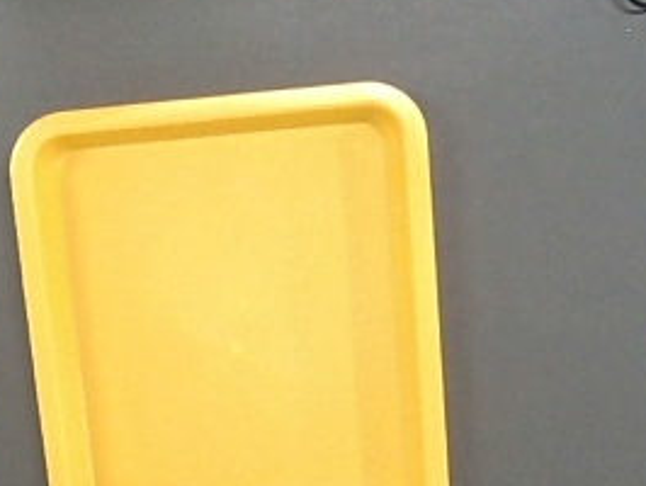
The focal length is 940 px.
- Please verify whether the lens is less than 0.28 meters from the spot at (x=399, y=484). Write 1 for yes and 0 for no.
= 0
- In three-dimensional space, how far apart are the spot at (x=142, y=261) and the spot at (x=639, y=475)? In metres, please. Number only.
= 0.370
- Find the real distance, not the image one, between the spot at (x=176, y=222) and the spot at (x=350, y=258). In metres, please. Number only.
= 0.119
- From the camera, how far is the spot at (x=350, y=258)? In metres, please. Number only.
= 0.636
